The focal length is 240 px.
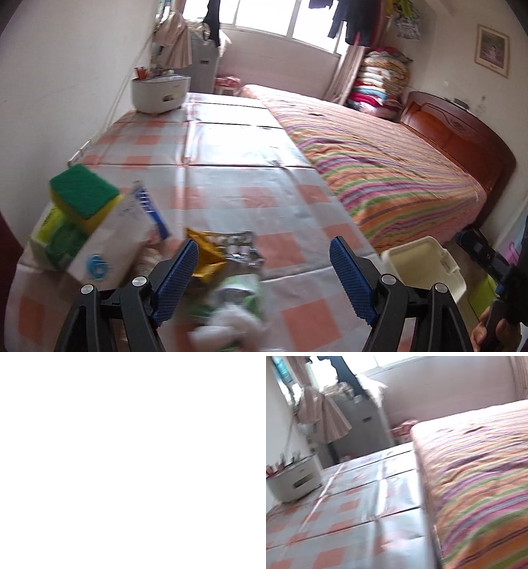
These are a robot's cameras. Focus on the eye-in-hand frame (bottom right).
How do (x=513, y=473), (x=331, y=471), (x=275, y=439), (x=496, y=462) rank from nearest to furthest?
(x=513, y=473) < (x=496, y=462) < (x=331, y=471) < (x=275, y=439)

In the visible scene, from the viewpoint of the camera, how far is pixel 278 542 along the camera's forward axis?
0.492 meters

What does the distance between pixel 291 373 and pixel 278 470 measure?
121.8cm

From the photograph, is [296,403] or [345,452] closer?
[296,403]

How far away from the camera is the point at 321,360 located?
6.206 ft

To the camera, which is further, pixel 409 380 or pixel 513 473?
pixel 409 380

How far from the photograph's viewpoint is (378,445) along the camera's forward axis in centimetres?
230.8

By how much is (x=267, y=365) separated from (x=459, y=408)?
206.0 centimetres

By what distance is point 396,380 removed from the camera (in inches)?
104.62

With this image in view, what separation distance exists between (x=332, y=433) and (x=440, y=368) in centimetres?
154.4

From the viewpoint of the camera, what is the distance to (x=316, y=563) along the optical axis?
365 millimetres

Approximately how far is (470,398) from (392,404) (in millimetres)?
924

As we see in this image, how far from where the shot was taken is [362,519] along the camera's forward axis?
19.07 inches

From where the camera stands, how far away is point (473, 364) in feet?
8.461

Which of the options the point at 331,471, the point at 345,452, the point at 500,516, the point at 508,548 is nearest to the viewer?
the point at 508,548

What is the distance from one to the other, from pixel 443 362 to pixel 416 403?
60.8cm

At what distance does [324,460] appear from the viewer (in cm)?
204.7

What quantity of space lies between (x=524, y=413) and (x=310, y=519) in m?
1.036

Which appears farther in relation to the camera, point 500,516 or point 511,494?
point 511,494

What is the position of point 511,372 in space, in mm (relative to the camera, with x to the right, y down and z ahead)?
(1432, -1168, 2553)

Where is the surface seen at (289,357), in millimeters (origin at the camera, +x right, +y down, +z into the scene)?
(-800, -901, 1653)

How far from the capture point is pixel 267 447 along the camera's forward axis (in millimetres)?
1230

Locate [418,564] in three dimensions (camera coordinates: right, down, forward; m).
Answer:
(0.031, 0.132, 0.294)
